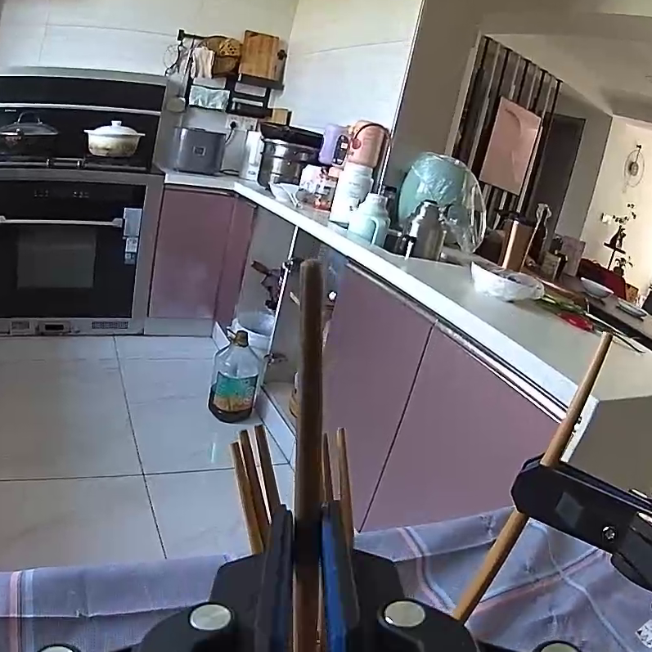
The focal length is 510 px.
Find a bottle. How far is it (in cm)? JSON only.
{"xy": [237, 371], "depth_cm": 181.5}
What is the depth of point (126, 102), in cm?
208.6
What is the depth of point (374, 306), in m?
1.24
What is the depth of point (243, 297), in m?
2.11
